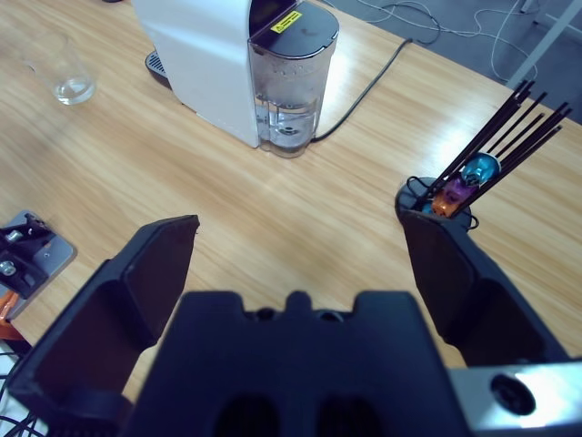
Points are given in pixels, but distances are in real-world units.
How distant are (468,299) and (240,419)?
0.066 meters

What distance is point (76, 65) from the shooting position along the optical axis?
425 millimetres

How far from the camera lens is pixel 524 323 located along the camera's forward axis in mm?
61

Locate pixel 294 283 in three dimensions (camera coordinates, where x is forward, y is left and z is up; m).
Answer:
(0.352, 0.005, -0.069)

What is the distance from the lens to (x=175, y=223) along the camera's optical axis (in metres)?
0.100

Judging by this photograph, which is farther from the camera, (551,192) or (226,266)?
(551,192)

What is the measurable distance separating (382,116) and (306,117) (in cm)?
18.4

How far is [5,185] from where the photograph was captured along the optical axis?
1.260 feet

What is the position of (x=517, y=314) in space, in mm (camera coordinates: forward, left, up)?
(63, -52, -20)

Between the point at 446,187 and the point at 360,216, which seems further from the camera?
the point at 360,216

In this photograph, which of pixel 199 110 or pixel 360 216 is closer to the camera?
pixel 360 216

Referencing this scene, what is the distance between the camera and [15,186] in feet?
1.262

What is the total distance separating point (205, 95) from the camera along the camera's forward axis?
396 millimetres

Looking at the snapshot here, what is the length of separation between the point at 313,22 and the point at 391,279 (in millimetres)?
324

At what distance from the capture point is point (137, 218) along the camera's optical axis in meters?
0.375

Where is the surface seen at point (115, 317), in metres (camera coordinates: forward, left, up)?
(0.073, 0.050, -0.024)

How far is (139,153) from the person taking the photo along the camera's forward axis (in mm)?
419

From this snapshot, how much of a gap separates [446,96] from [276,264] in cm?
45.3

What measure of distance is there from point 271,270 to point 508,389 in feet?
1.043

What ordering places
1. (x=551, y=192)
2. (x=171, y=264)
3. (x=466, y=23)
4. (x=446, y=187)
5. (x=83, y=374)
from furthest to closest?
(x=466, y=23)
(x=551, y=192)
(x=446, y=187)
(x=171, y=264)
(x=83, y=374)

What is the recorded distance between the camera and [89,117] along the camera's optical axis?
0.441 meters

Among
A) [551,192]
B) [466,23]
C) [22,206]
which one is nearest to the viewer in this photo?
[22,206]
